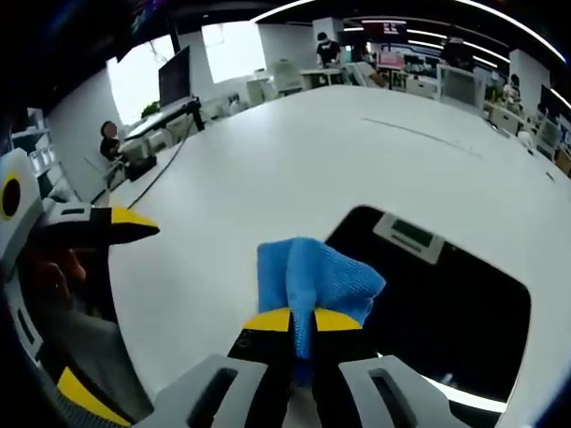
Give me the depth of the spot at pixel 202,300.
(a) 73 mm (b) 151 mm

b

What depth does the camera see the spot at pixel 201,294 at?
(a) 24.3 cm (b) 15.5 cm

b

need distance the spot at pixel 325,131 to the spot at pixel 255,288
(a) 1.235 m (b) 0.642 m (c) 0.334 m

c

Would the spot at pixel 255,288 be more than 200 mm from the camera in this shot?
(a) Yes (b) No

b

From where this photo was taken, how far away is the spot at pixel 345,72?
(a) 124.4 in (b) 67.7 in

a

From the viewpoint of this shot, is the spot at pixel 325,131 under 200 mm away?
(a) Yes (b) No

b

